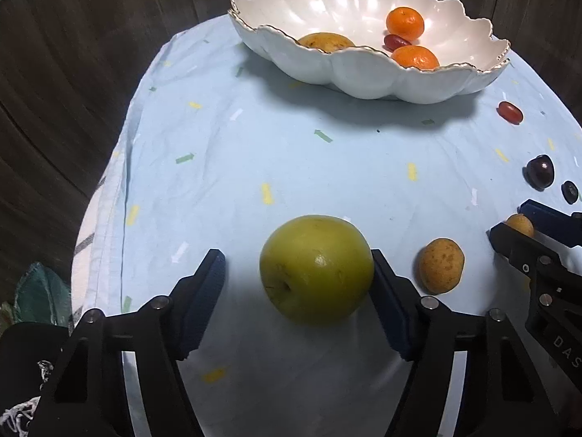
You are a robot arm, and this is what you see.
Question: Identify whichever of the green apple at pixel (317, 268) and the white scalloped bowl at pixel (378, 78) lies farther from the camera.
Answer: the white scalloped bowl

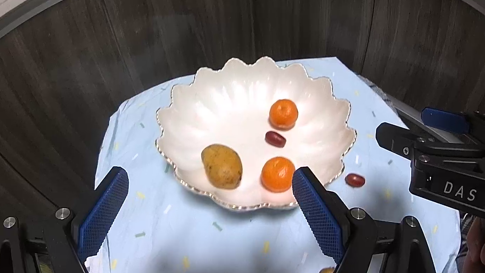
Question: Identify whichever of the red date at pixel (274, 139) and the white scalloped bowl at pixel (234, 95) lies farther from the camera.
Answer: the white scalloped bowl

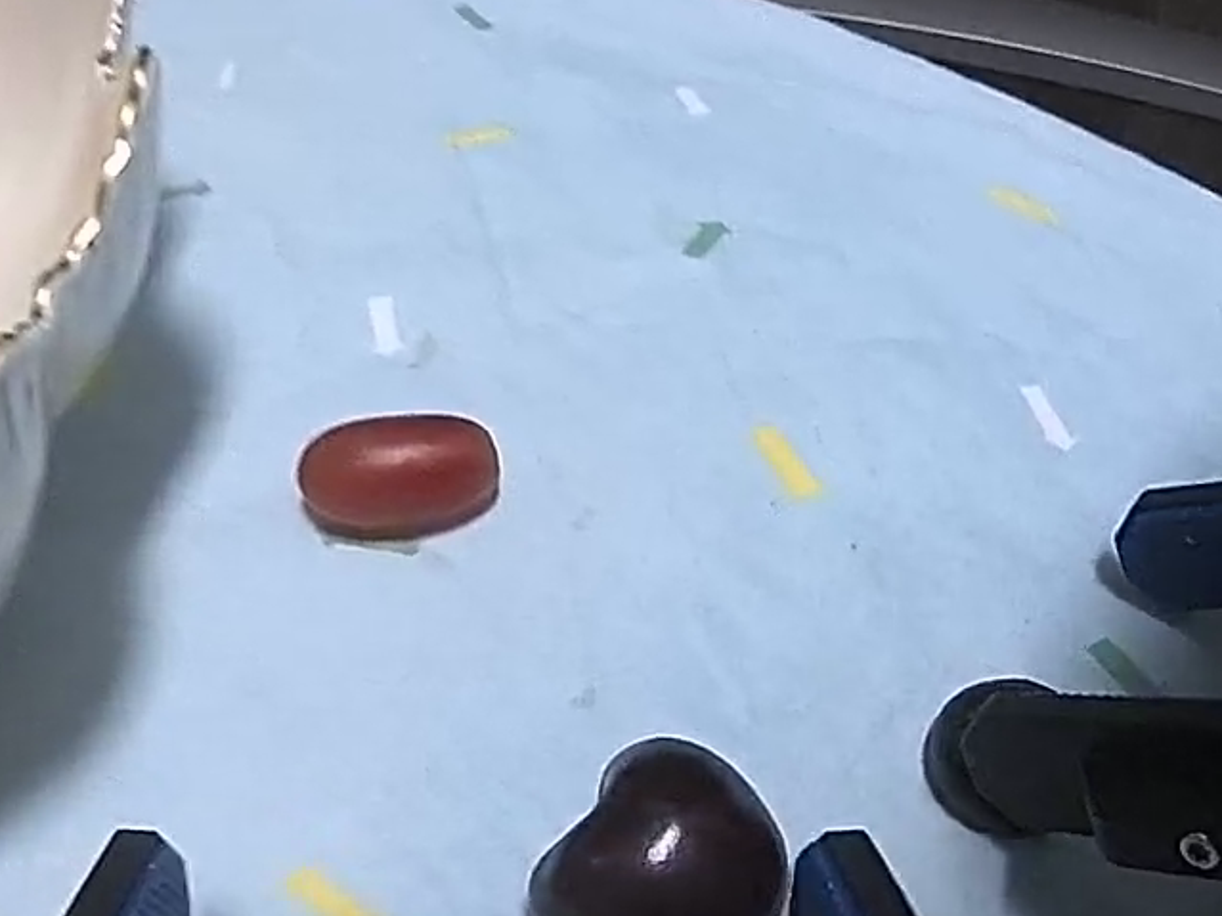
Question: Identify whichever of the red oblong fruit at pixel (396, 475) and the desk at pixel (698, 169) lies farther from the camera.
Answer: the desk

